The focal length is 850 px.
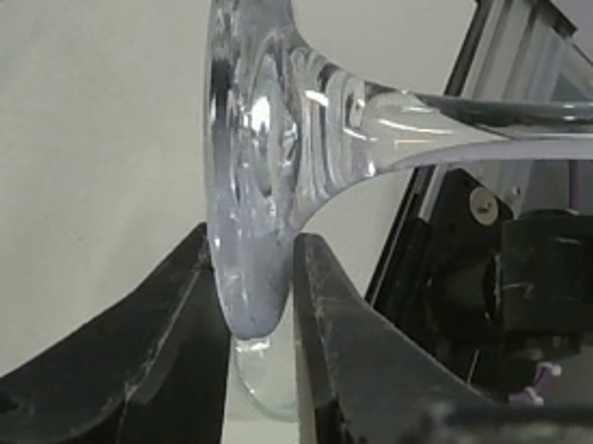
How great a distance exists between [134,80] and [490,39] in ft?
1.08

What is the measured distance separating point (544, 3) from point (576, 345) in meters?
0.37

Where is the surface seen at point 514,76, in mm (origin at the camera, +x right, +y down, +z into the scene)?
(182, -122, 702)

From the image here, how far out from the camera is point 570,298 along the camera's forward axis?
483 millimetres

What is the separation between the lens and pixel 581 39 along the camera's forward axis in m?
0.77

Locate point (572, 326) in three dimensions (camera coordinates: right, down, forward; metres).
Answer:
(0.154, 0.058, 0.480)

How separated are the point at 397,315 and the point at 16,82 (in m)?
0.29

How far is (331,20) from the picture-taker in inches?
23.54

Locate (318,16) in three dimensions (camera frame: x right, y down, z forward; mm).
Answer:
(15, -146, 591)

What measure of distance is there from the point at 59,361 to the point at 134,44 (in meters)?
0.44

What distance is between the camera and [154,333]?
0.10 meters

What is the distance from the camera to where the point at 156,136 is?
19.83 inches

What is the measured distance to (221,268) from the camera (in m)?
0.12

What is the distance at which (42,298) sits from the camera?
1.476 feet

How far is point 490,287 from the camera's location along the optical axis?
21.39 inches

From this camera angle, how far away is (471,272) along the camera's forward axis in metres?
0.56
